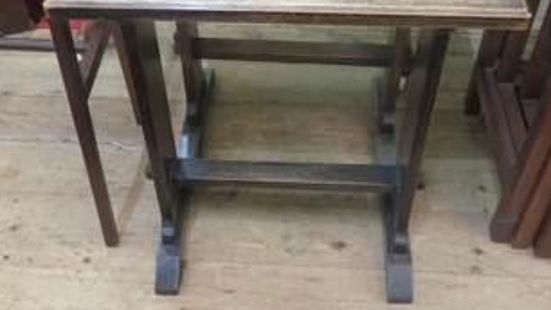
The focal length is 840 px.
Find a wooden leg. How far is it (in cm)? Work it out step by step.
Position in the image: (157, 148)
Edges: (139, 22), (175, 292)
Size in the image = √((175 - 139)² + (292 - 22)²) = 272 px
True size ≈ 34.8 cm
Distance = focal length · true size / size in the image = 840 · 34.8 / 272 = 107.5 cm
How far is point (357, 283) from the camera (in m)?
1.167
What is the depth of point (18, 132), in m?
1.381
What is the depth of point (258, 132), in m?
1.378
